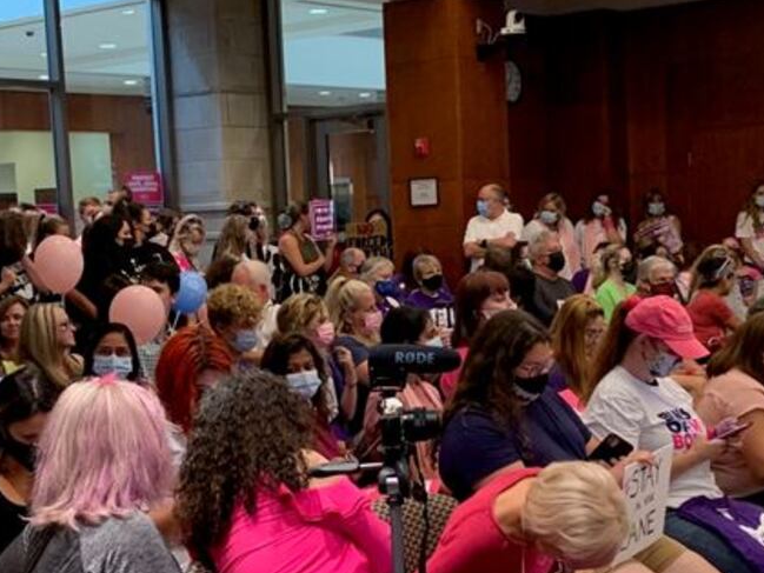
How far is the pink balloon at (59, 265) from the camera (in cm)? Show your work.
Edges: (56, 234), (56, 295)
Physical span: about 28.1 cm
Span in pixels = 295 - 234 = 61 px
Focal length: about 1370 px
Depth = focal length * physical span / span in pixels = 1370 * 28.1 / 61 = 631.1 cm
